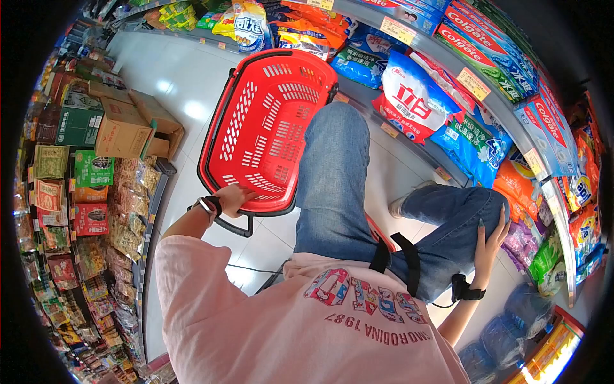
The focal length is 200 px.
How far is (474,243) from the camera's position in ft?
1.01

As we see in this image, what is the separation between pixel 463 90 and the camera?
35.0 cm

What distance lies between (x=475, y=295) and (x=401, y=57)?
0.59 m

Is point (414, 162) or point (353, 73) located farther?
point (414, 162)

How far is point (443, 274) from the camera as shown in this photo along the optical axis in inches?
13.35

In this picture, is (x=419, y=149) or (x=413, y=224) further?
(x=413, y=224)

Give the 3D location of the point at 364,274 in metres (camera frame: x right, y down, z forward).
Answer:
(0.084, 0.132, 0.313)

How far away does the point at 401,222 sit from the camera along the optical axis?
74.4cm

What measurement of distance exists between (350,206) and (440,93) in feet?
1.24

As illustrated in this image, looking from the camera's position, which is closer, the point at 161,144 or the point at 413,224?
the point at 413,224

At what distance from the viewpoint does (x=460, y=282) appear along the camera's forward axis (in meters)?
0.32

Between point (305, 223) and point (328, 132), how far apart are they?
7.20 inches

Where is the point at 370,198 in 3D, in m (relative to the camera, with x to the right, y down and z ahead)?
(0.221, 0.003, 0.775)

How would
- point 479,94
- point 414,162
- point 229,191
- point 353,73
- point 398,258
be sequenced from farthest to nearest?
point 414,162 > point 353,73 > point 229,191 > point 398,258 > point 479,94

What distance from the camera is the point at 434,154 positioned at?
1.934ft

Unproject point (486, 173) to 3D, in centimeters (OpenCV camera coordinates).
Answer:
(53.4, -7.5, 43.5)

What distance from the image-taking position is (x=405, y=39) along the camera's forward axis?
253mm

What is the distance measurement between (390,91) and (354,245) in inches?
18.03

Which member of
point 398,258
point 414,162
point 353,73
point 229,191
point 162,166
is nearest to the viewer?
point 398,258

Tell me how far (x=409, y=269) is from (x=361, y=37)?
777mm

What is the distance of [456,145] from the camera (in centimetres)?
49.3

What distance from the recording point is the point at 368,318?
21.5 cm

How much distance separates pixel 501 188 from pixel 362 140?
0.50m
